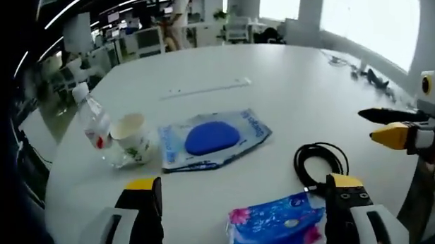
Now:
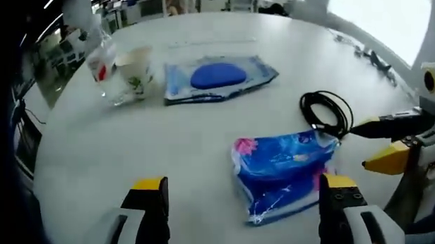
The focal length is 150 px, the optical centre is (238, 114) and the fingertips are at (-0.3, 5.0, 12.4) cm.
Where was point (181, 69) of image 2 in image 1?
[176, 131]
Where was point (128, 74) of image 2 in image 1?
[124, 145]
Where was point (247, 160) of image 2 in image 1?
[241, 230]
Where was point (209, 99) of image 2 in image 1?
[204, 167]
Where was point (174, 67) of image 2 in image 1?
[168, 128]
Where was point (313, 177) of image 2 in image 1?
[304, 236]
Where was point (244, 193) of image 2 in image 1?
out of view
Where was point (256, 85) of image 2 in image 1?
[250, 148]
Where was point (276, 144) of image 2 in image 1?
[269, 210]
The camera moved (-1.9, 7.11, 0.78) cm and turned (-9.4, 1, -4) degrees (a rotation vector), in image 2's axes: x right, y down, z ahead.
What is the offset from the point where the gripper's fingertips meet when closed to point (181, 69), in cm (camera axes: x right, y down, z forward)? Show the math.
Same point in image 1: (176, 131)
Lens distortion: too large to triangulate
Estimated depth ~ 28.5 cm
Right of the camera ~ -11.8 cm
Down from the camera ~ -9.3 cm
Offset = (right, down, depth) - fingertips = (-11.8, -9.3, 28.5) - (-0.3, 5.0, 12.4) = (-11.5, -14.3, 16.1) cm
Is that point where the fingertips would close? no
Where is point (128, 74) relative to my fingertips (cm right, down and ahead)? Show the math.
Same point in image 1: (124, 145)
Lens distortion: too large to triangulate
Estimated depth ~ 18.5 cm
Right of the camera ~ -17.7 cm
Down from the camera ~ -6.4 cm
Offset = (right, down, depth) - fingertips = (-17.7, -6.4, 18.5) - (-0.3, 5.0, 12.4) = (-17.4, -11.4, 6.1) cm
Is that point where the fingertips would close? no
